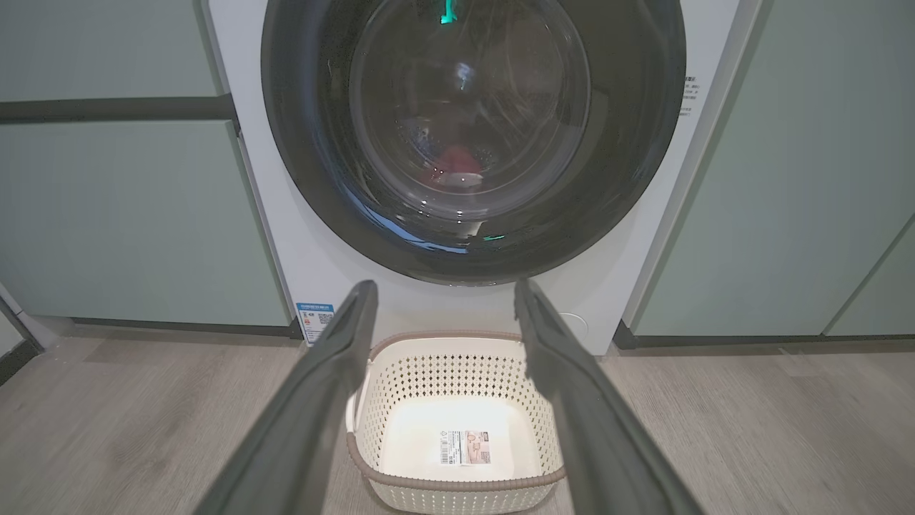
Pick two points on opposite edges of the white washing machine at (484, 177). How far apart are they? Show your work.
Actual size ≈ 59.9 cm
Edge pixels: (251, 177), (676, 177)
Apparent size = 676 − 251 = 425 px
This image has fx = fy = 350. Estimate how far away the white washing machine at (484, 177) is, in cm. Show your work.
Depth = focal length × actual size / apparent size = 350 × 59.9 / 425 = 49.3 cm
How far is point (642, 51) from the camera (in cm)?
37.5
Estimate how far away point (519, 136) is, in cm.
47.8
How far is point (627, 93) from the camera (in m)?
0.401
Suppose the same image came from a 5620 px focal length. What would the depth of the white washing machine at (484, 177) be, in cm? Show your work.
Depth = focal length × actual size / apparent size = 5620 × 59.9 / 425 = 792.1 cm
